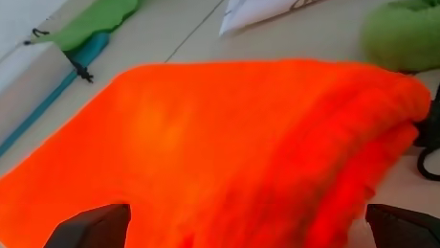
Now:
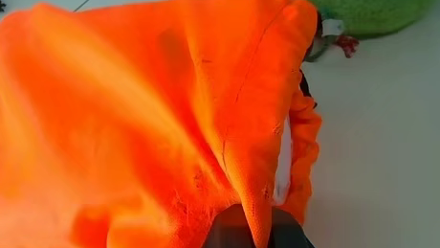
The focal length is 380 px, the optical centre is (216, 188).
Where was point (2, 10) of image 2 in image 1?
[90, 80]
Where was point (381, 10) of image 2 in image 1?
out of view
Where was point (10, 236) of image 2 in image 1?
out of view
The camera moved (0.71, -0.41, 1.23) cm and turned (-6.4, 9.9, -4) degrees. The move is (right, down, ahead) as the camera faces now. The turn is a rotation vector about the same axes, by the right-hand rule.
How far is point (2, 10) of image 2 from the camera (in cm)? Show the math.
Same point in image 1: (90, 80)
Lens distortion: too large to triangulate
Depth ≈ 31.7 cm
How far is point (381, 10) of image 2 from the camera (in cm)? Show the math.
Same point in image 1: out of view, so can't triangulate
Depth ≈ 16.4 cm
